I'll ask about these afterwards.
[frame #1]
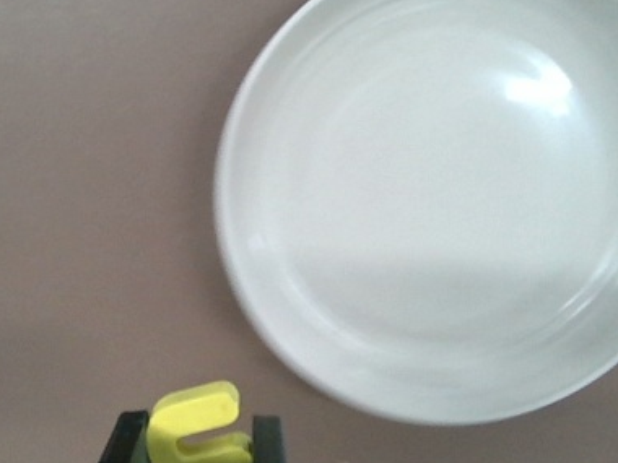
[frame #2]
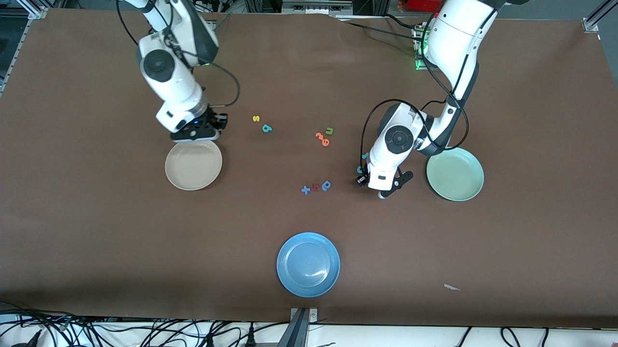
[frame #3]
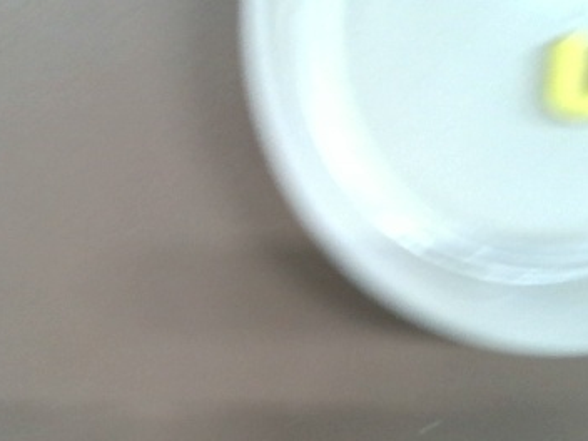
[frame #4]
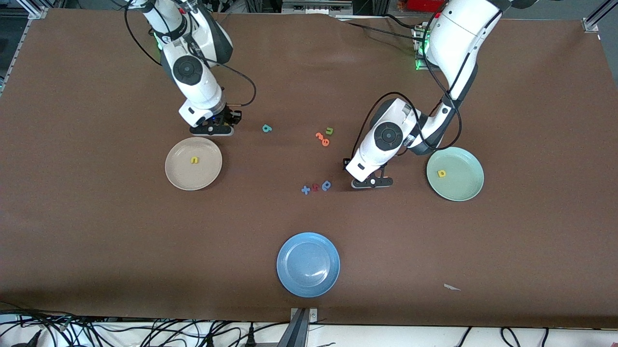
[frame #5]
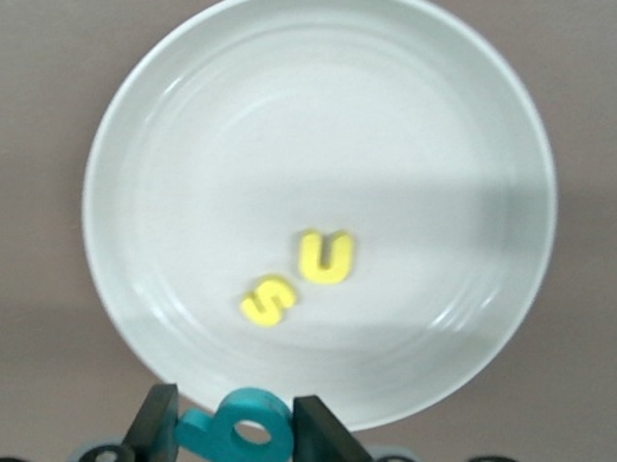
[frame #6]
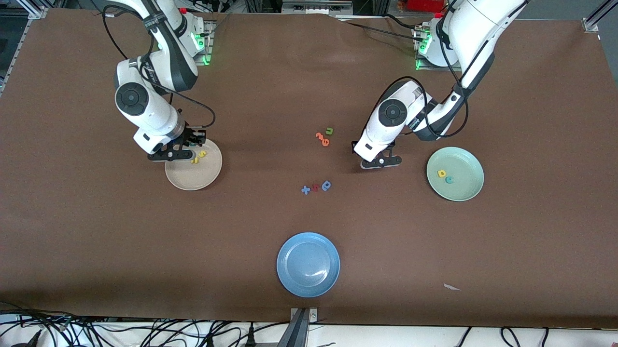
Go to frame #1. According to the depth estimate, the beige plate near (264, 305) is 27 cm from the camera.
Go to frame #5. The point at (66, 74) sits 23 cm from the camera.
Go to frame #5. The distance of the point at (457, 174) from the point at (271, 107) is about 9 cm.
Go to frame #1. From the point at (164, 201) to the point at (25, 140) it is 7 cm.
